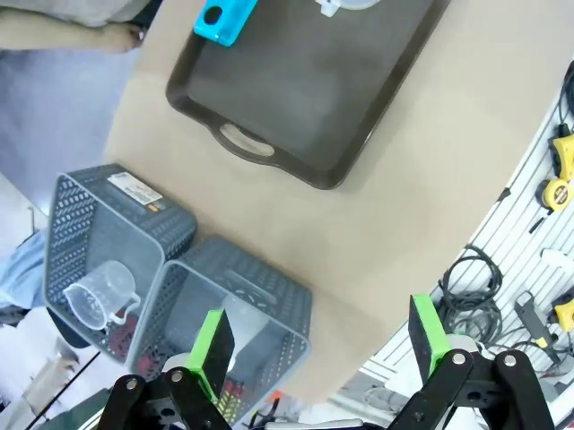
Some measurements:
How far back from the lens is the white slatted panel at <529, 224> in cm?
54.2
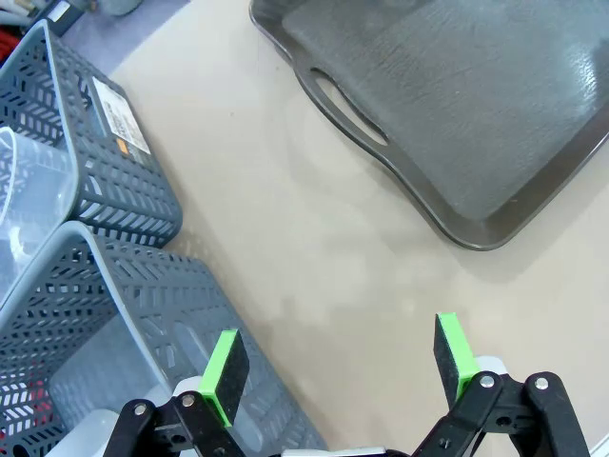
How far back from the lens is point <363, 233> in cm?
24.7
